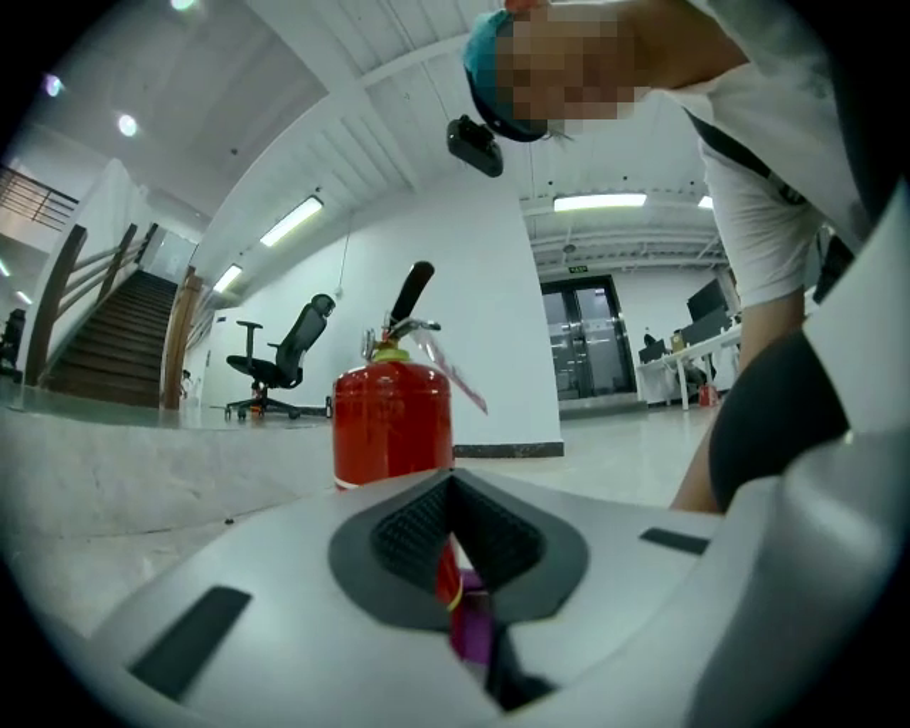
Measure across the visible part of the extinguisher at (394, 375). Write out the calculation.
Real span ≈ 9.5 cm
Endpoints: (338, 378), (441, 373)
Span in pixels = √((441 - 338)² + (378 - 373)²) = 103 px
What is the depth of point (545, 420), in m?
1.252
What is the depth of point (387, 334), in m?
0.220
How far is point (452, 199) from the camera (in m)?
1.803
